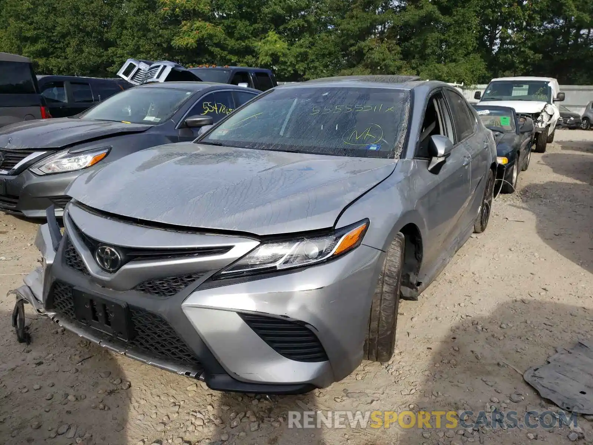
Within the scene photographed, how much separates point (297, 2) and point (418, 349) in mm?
28306

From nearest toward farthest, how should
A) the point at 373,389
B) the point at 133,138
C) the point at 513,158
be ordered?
the point at 373,389 < the point at 133,138 < the point at 513,158

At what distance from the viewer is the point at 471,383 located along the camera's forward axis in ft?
8.69

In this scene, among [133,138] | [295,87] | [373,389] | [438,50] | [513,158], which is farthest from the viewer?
[438,50]

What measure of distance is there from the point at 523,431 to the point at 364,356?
0.83m

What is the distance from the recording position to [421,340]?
10.2ft

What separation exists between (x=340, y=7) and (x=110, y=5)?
1613cm

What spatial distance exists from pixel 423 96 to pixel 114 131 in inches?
122

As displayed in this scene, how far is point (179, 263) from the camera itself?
1.98 metres

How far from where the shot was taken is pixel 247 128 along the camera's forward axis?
3494 mm

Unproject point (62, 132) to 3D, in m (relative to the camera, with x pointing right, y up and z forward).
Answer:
(-2.30, 0.88, 4.66)

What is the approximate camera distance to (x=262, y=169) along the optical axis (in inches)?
103

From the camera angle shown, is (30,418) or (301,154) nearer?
(30,418)

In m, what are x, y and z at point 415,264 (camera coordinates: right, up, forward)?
(0.75, -0.27, 2.97)

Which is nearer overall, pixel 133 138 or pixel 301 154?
pixel 301 154

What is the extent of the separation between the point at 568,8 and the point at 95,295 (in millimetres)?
35201

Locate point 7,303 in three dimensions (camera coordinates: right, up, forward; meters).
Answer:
(-2.03, -0.57, 3.33)

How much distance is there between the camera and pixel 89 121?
5.22 metres

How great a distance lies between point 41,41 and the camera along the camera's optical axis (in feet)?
106

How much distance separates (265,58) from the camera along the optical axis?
89.4 ft

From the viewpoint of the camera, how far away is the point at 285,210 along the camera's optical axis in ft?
6.96

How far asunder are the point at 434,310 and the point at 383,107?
1.54 meters

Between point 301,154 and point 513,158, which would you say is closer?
point 301,154
